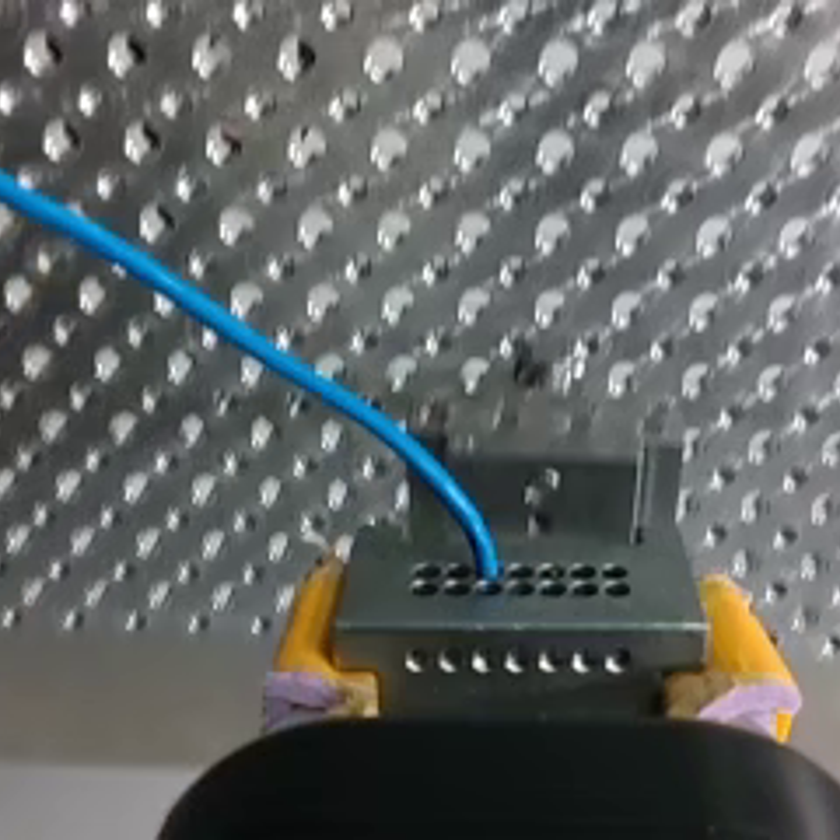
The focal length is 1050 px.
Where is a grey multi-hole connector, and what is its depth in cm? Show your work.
Pixel: (558, 638)
Opposite edges: (344, 581), (694, 581)
Size in the image = 694 - 344 = 350 px
Actual size ~ 4.1 cm
Depth = focal length * actual size / size in the image = 1050 * 4.1 / 350 = 12.3 cm
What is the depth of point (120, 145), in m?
0.252
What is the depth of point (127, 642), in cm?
33.5
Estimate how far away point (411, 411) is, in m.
0.287
